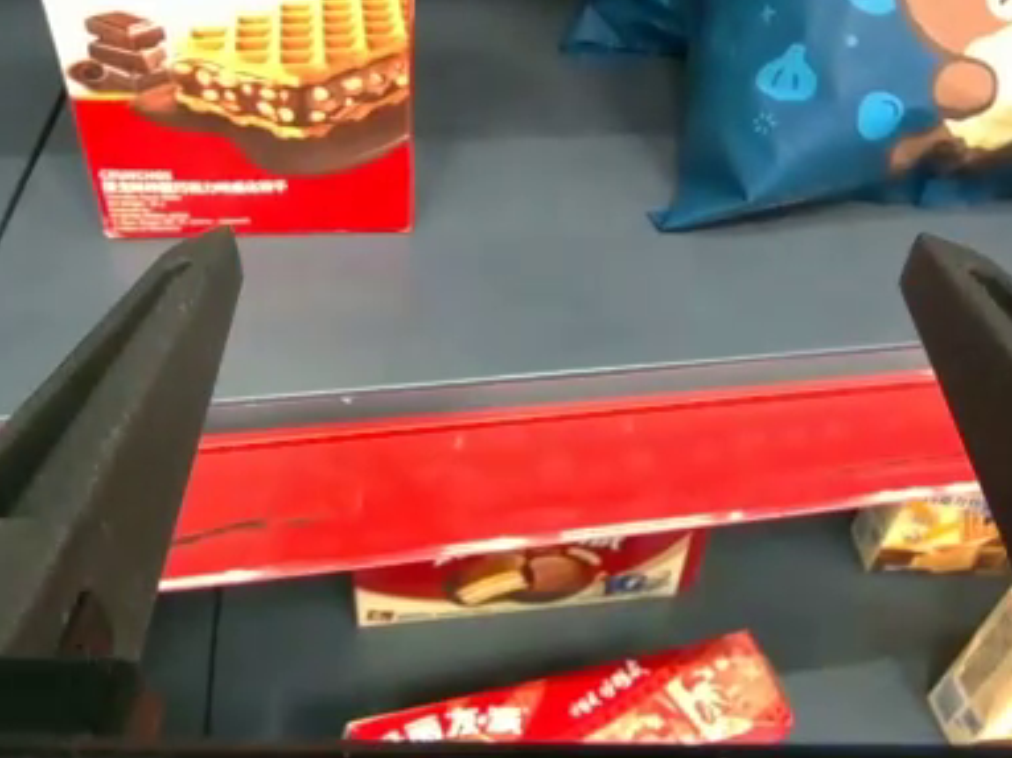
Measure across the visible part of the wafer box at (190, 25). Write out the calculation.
True span ≈ 9.6 cm
Edge pixels: (51, 25), (410, 25)
Apparent span = 410 − 51 = 359 px
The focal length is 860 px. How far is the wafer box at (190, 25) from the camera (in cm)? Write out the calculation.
Distance = focal length × true span ÷ apparent span = 860 × 9.6 ÷ 359 = 23.0 cm
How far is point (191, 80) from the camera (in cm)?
24.0
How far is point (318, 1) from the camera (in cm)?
23.0
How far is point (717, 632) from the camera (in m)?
0.625
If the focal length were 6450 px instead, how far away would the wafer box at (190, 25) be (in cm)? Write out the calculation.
Distance = focal length × true span ÷ apparent span = 6450 × 9.6 ÷ 359 = 172.5 cm
